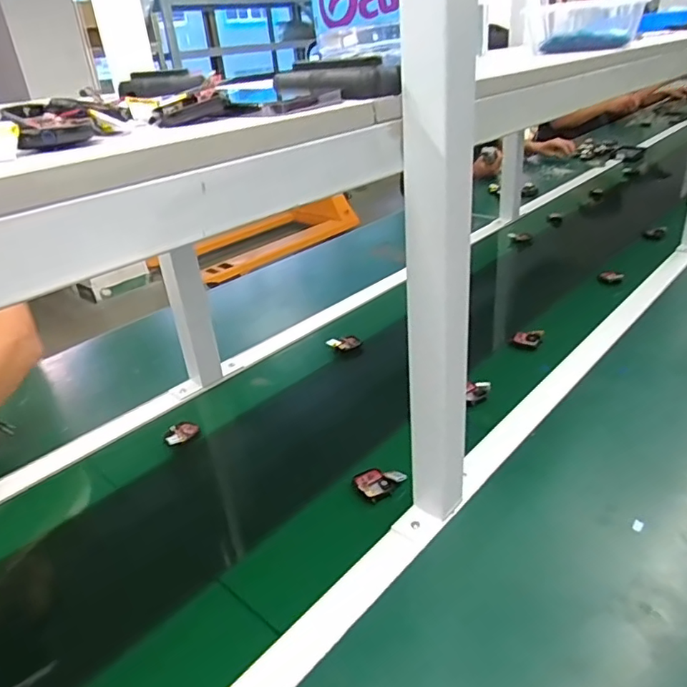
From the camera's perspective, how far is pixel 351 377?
907mm

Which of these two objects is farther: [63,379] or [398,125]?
[63,379]

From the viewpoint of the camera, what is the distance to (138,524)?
122.8cm

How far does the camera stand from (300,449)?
90.7cm

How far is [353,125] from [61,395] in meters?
1.201

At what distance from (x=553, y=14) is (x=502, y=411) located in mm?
718

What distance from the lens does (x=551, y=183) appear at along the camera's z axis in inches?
65.51

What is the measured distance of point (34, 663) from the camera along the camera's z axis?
42.22 inches

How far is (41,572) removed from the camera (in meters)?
1.111

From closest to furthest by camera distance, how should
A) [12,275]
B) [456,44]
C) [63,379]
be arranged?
[12,275] < [456,44] < [63,379]

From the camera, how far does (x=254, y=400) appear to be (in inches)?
34.70

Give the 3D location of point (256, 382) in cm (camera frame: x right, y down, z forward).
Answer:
(-13.9, 6.3, 87.8)

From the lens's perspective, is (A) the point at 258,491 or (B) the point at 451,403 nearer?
(B) the point at 451,403

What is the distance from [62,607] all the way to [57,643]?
0.069 m

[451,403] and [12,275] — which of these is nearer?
[12,275]

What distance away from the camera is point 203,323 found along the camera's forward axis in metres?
0.801

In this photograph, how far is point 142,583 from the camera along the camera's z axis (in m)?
1.225

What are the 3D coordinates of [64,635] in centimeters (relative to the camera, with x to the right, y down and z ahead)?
(-57.3, 60.1, 112.6)

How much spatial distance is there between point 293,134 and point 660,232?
40.86 inches

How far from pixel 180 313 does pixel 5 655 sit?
0.806 meters

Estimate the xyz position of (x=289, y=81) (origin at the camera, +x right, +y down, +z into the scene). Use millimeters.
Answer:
(-43, -206, 431)

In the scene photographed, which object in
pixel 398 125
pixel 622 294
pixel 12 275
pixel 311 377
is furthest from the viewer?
pixel 622 294

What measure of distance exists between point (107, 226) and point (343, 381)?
25.65 inches
